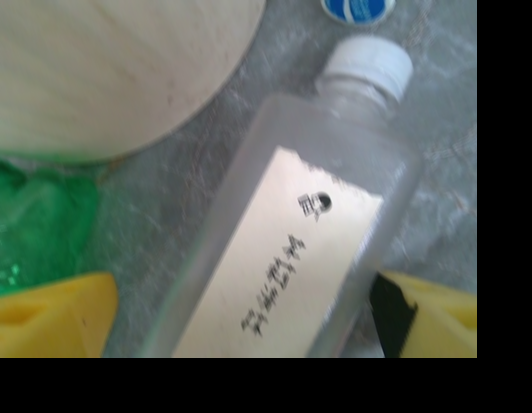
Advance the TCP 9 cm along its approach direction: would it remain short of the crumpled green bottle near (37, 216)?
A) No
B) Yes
A
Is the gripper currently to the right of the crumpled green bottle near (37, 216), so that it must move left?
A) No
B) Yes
B
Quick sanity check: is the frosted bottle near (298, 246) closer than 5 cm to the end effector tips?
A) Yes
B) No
A
